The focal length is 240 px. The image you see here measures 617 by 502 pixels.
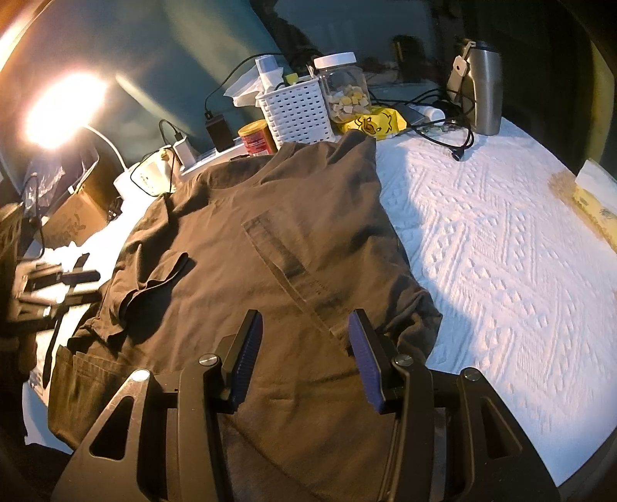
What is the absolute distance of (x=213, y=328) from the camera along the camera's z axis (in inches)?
7.34

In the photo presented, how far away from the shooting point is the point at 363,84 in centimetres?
28.7

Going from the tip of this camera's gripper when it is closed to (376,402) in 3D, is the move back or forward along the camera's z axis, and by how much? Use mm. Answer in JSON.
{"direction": "back", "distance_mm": 65}

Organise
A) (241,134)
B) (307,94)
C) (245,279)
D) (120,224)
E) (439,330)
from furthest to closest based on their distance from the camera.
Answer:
(120,224) > (241,134) > (307,94) > (245,279) > (439,330)

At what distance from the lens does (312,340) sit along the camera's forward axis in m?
0.158

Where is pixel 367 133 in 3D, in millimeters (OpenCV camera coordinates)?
(91, -173, 310)

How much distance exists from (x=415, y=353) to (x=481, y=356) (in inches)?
2.15

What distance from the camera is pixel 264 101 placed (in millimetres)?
298

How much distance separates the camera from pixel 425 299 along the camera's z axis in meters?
0.136

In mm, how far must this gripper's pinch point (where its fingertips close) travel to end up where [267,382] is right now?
62

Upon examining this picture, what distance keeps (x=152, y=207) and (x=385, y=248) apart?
0.367m

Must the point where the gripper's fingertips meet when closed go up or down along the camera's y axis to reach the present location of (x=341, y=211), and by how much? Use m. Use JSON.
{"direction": "up", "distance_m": 0.074}

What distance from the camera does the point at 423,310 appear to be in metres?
0.132

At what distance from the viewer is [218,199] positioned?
32.5cm

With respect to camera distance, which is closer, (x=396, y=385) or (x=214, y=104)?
(x=396, y=385)

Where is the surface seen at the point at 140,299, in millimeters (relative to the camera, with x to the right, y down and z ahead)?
(-189, 55, 221)

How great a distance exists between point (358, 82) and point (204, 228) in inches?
12.10

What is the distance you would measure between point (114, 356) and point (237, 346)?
23.2cm

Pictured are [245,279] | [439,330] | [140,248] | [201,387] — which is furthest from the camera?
[140,248]

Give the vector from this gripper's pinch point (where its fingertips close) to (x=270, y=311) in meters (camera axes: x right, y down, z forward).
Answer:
(-0.029, 0.011, 0.055)

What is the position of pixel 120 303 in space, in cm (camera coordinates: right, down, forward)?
(-20.7, 5.8, 20.3)

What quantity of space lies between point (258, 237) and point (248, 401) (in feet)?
0.516

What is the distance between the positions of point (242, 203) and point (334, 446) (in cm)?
28.2

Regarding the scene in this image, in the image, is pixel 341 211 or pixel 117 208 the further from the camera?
pixel 117 208

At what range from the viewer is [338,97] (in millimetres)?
301

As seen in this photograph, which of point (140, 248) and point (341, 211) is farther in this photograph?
point (140, 248)

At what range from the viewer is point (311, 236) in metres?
0.215
